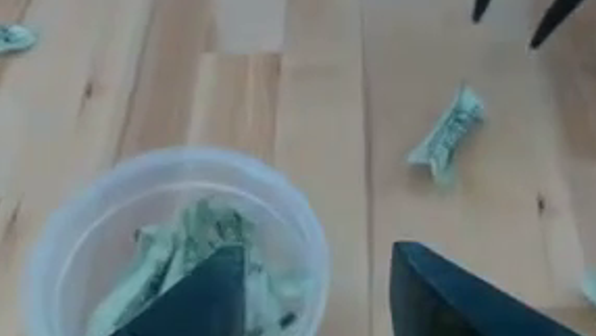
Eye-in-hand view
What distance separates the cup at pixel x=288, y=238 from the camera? The estimated depth of the cup at pixel x=288, y=238 from the camera is 25.4 cm.
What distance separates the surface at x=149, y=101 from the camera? The estimated depth of the surface at x=149, y=101 from the camera is 35.4 cm.
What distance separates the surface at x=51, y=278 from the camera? The estimated depth of the surface at x=51, y=278 from the camera is 23.8 cm.
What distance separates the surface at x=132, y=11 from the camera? The estimated depth of the surface at x=132, y=11 from the camera is 39.8 cm.
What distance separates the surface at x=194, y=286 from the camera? The estimated depth of the surface at x=194, y=286 from the camera is 8.7 cm.
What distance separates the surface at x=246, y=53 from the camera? The estimated depth of the surface at x=246, y=53 from the camera is 37.2 cm.
